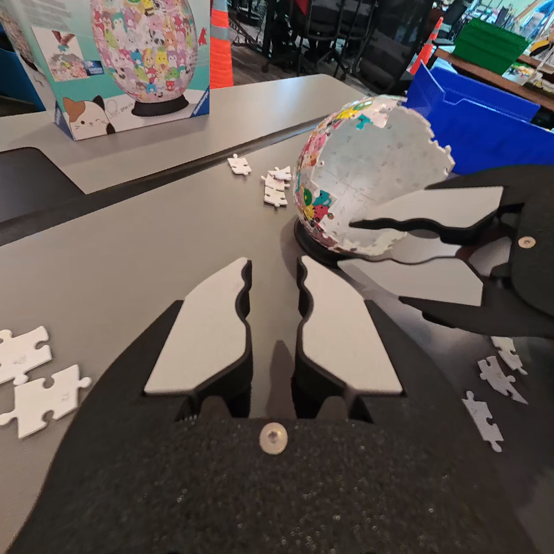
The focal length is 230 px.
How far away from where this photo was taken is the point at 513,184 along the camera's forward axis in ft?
0.43

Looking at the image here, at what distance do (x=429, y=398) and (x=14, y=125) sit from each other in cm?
42.2

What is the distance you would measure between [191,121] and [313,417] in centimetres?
40.0

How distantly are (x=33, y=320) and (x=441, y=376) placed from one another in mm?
224

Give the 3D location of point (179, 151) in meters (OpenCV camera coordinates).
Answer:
(-0.123, -0.157, 0.292)

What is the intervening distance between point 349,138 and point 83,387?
232 millimetres

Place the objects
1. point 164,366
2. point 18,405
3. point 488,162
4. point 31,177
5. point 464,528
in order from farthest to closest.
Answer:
point 488,162 → point 31,177 → point 18,405 → point 164,366 → point 464,528

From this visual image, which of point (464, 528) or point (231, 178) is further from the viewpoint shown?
point (231, 178)

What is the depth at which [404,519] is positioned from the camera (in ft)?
0.13

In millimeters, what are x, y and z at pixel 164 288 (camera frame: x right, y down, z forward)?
(-90, 10, 186)

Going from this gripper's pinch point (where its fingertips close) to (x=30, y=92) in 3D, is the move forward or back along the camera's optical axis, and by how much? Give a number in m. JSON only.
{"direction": "forward", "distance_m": 1.062}

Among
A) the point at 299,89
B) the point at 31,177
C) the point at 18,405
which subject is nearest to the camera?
the point at 18,405

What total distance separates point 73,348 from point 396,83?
2383 millimetres

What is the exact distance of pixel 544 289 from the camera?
0.11 meters

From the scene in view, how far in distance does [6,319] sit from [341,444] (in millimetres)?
213

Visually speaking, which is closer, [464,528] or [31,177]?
[464,528]

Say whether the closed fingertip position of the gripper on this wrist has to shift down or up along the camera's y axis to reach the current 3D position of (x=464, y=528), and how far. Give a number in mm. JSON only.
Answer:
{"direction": "down", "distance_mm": 51}

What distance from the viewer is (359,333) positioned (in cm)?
7.9

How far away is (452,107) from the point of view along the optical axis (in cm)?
36.6

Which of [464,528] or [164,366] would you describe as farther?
[164,366]

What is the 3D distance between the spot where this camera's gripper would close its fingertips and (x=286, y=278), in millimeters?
78

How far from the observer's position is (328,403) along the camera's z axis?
2.30 inches

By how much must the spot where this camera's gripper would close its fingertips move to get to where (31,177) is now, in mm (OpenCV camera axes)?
(-229, -84, 75)

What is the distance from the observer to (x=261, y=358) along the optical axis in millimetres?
173

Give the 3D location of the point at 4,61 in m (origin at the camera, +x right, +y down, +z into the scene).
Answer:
(-1.310, -1.039, 1.118)

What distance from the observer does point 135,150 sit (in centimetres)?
27.3

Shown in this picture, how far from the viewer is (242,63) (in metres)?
2.50
